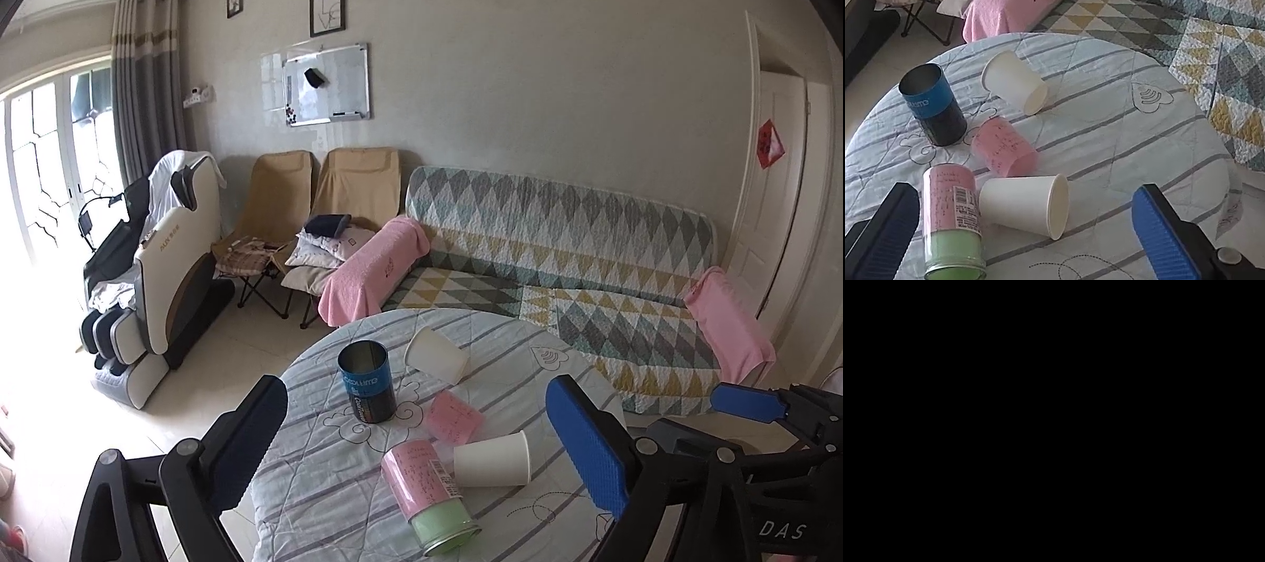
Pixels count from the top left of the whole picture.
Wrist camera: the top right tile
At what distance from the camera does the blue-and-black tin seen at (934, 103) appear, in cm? 43.0
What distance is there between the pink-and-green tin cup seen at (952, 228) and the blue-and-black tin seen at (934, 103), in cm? 16.9
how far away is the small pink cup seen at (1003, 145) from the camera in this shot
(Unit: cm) 40.3
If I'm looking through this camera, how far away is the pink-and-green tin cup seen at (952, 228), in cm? 32.8
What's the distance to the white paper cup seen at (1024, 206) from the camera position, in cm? 34.3
